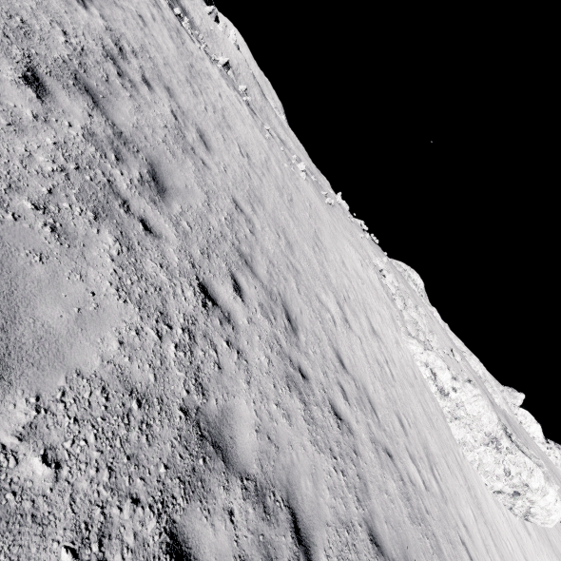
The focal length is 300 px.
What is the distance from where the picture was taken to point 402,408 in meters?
11.6

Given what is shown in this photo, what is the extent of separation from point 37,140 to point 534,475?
22249 mm

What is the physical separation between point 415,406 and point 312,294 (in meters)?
7.49

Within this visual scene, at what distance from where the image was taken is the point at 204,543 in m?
2.83

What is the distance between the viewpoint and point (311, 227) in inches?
573

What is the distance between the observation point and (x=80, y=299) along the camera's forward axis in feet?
9.88

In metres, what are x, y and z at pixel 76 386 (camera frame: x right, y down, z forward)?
(-1.68, 0.87, 2.57)

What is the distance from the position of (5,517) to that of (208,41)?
82470 mm

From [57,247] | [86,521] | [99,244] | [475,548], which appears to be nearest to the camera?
[86,521]

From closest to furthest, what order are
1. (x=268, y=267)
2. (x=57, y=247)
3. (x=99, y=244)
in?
(x=57, y=247) < (x=99, y=244) < (x=268, y=267)

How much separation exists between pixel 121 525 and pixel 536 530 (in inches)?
1020

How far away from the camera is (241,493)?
3.49 m

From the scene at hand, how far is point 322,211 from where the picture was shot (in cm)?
1867

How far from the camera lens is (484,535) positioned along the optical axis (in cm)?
1186

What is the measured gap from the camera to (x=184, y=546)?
2667 millimetres

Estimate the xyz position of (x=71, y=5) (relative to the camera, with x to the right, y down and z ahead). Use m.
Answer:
(-4.34, -5.74, 6.32)

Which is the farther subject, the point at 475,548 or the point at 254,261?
the point at 475,548

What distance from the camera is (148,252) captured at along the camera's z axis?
14.1 ft

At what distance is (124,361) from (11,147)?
8.36 ft

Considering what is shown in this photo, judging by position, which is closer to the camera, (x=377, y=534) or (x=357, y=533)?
(x=357, y=533)

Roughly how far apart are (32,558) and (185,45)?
17843 mm

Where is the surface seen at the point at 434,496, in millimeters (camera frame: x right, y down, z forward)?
(4822, 6763, 9568)
